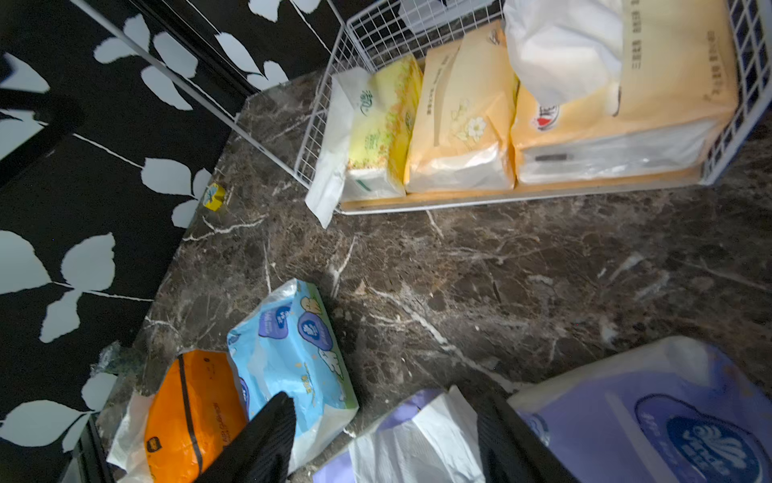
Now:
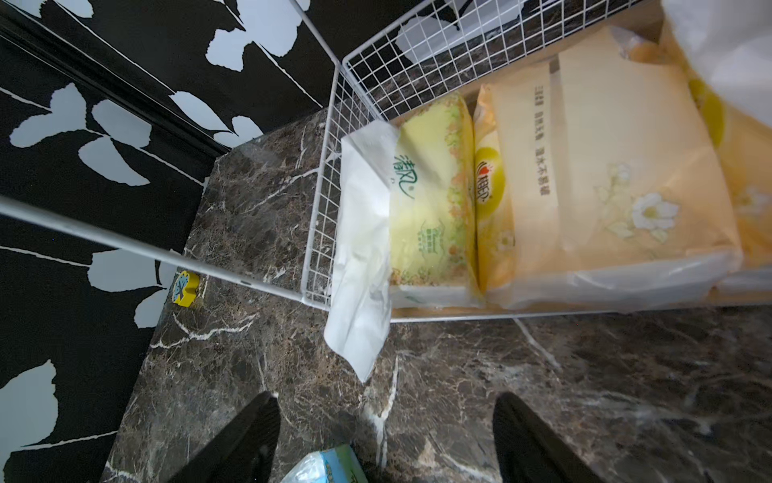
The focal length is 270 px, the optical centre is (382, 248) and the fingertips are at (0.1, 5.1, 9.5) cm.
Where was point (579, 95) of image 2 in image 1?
[461, 60]
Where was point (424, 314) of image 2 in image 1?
[374, 205]
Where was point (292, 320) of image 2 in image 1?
[291, 217]
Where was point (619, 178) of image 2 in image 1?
[463, 106]
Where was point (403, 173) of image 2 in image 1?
[364, 101]
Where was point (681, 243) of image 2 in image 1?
[482, 142]
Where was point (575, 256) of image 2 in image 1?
[438, 150]
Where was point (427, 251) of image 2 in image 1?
[369, 148]
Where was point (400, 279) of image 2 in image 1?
[352, 166]
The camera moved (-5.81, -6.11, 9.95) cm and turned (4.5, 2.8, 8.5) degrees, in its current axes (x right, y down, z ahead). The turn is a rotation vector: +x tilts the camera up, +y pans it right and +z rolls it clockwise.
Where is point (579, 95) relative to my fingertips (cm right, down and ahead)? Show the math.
In image 1: (461, 60)
Lens distortion: small
Corrected for the turn = (461, 60) rotated by (-4.5, -2.8, -8.5) degrees = (418, 84)
Disparity in x = 418 - 579 = -161 px
Pixels from centre = 418 - 382 = 36 px
Depth = (focal length * move right - pixels from centre * move ahead) / disparity = (270 * (-5.81) - 36 * 9.95) / (-161) = (-1568.7 - 358.2) / (-161) = -1926.9 / (-161) = 12.0 cm
Right of the camera ~ 8.8 cm
Down from the camera ~ -6.3 cm
From the fingertips = (right, down, depth) - fingertips = (8.8, -6.3, 12.0) - (0.1, 5.1, 9.5) = (8.7, -11.4, 2.5) cm
If I closed now, would that point be between the fingertips? no
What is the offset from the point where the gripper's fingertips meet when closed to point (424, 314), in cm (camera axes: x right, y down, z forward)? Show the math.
In image 1: (374, 205)
Lens distortion: small, but non-square pixels can throw off triangulation
Depth by eye ~ 19.3 cm
Right of the camera ~ 3.0 cm
Down from the camera ~ 4.4 cm
From the fingertips = (right, down, depth) - fingertips = (3.0, 4.4, 19.3) - (0.1, 5.1, 9.5) = (2.9, -0.7, 9.8) cm
If I closed now, would that point be between the fingertips? no
